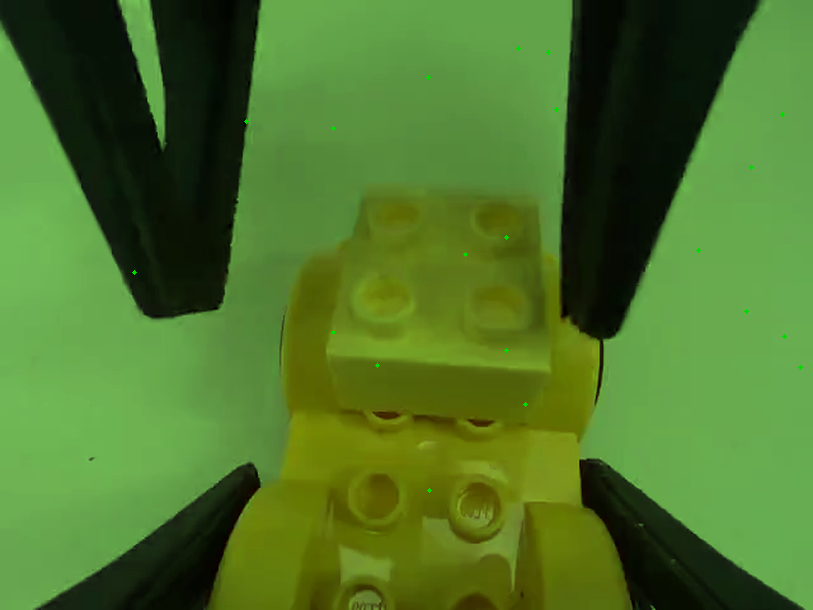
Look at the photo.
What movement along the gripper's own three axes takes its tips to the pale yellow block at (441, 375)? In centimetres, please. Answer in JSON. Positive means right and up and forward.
{"right_cm": 0.3, "up_cm": 3.6, "forward_cm": -1.4}
